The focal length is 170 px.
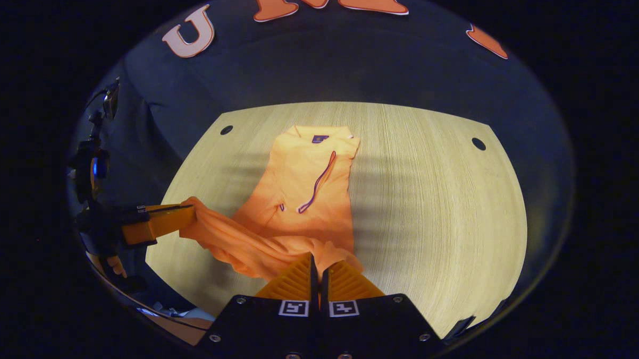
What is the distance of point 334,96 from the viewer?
0.49 m

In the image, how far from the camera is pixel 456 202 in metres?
0.28

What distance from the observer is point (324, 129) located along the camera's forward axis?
0.45m

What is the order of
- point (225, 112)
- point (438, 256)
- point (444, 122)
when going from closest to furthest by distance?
point (438, 256)
point (444, 122)
point (225, 112)

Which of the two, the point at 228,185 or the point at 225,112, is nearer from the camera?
the point at 228,185

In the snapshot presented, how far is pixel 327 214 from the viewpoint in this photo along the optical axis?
30.1cm

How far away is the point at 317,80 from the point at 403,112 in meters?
0.29

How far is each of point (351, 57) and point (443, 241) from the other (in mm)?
527

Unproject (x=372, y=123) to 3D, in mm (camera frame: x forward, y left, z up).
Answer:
(455, -155, 185)

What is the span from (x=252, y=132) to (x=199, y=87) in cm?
35.1

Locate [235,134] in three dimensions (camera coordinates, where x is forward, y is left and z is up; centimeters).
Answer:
(50.9, 28.3, 17.7)

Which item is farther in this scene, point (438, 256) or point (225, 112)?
point (225, 112)

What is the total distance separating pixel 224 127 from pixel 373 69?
0.55 metres

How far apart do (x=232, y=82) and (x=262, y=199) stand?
1.593 ft

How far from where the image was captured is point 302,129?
46.7cm

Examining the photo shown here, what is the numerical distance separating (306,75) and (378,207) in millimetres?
452

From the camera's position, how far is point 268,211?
311mm

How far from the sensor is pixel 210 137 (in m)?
0.52

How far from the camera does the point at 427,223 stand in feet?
0.89

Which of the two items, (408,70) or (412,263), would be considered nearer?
(412,263)

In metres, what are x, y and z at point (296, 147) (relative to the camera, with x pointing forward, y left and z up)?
(0.412, 0.057, 0.089)

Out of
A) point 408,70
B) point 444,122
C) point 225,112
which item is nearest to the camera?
point 408,70

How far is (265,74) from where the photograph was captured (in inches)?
16.49
